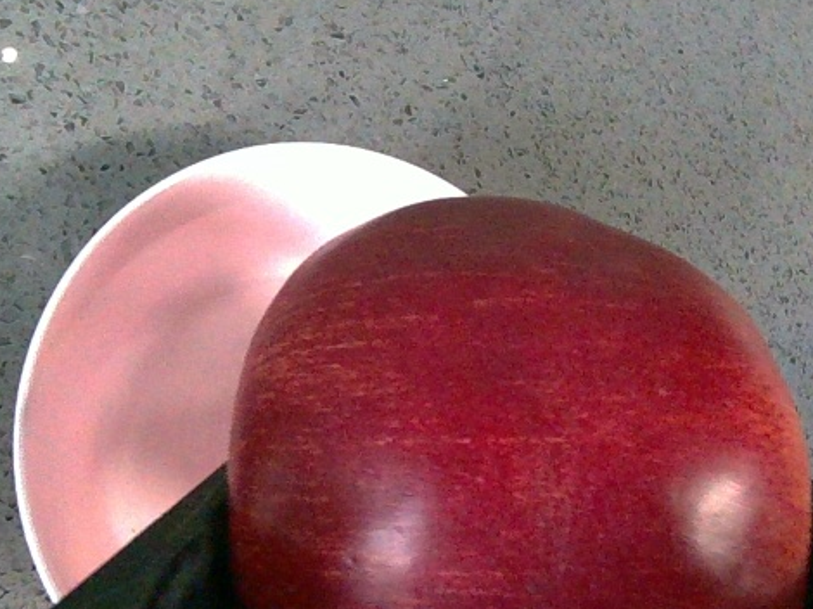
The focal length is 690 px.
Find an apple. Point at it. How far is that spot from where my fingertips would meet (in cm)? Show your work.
Where the fingertips would meet: at (497, 473), depth ≈ 10.2 cm
Apple: at (516, 423), depth ≈ 6.9 cm
Ahead = object depth − fingertip depth = 6.9 − 10.2 = -3.3 cm
Right of the fingertips ≈ -0.1 cm
Down from the fingertips ≈ -1.2 cm
Distance = √(ahead² + right² + down²) = √((-3.3)² + (-0.1)² + (-1.2)²) = 3.5 cm
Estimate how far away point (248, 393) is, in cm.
8.3
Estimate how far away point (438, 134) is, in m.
0.212
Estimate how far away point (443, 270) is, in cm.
7.8
